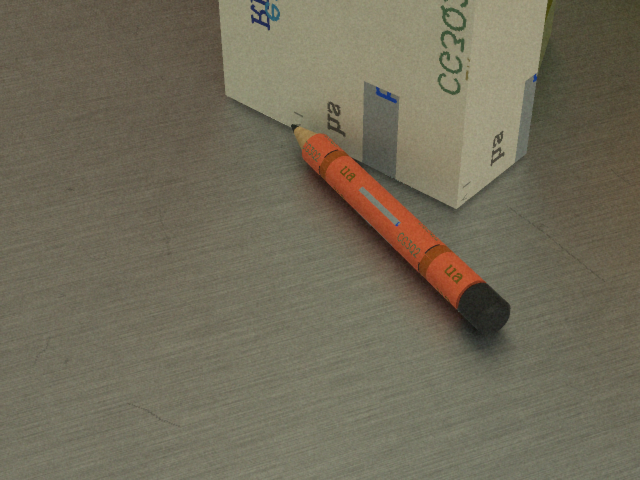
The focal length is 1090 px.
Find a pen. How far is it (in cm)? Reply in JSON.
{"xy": [405, 233], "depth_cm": 29.9}
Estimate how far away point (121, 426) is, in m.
0.259
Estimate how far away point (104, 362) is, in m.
0.276
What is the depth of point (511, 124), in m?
0.326
